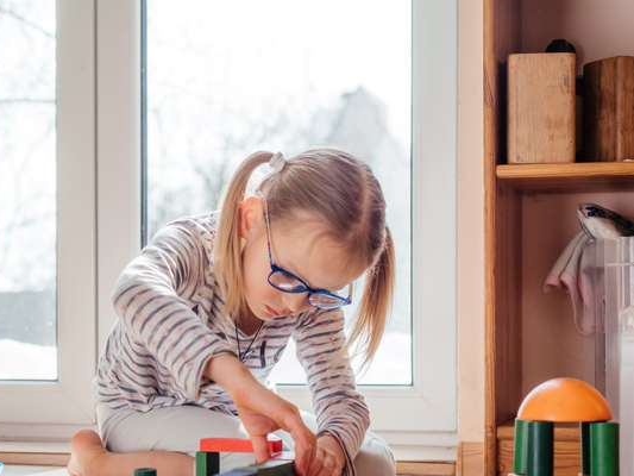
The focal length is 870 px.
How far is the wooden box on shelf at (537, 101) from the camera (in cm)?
126.5
